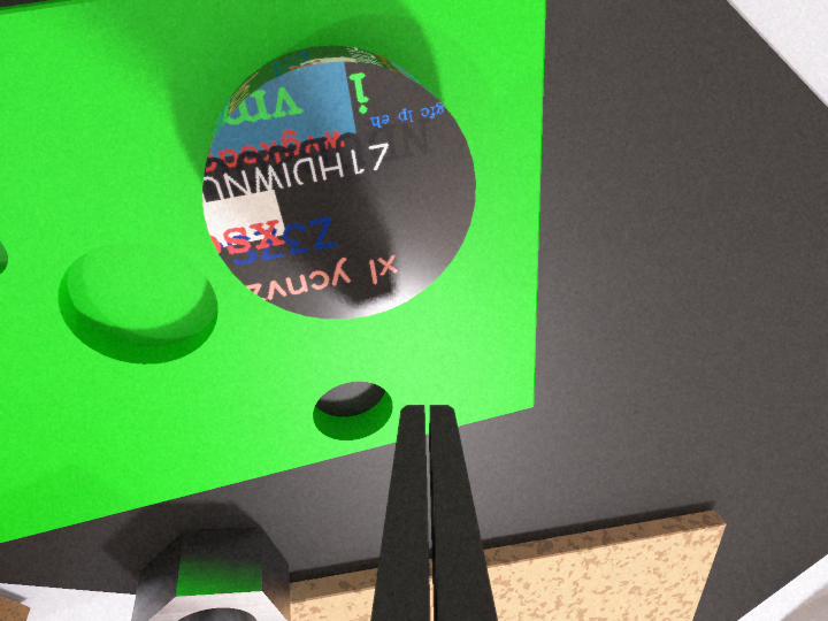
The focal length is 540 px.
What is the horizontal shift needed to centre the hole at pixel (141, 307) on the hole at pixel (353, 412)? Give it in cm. 5.5 cm
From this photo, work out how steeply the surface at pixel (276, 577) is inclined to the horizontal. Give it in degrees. 90°
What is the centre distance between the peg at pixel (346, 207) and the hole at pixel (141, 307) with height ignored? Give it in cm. 4.7 cm
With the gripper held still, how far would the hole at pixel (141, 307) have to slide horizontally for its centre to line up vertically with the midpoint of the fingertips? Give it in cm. 5.1 cm
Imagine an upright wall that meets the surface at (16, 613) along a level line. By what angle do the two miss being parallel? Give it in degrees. 0°
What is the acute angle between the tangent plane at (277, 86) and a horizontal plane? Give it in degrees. 0°
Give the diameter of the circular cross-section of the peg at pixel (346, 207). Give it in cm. 4.5 cm
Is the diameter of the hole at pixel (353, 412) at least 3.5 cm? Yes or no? no
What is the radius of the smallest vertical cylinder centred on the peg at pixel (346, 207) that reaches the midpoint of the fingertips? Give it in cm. 3.3 cm
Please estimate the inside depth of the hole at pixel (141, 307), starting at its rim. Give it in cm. 0.6 cm
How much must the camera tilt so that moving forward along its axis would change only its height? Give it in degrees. 37°
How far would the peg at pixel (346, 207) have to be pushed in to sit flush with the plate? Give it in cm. 1.4 cm
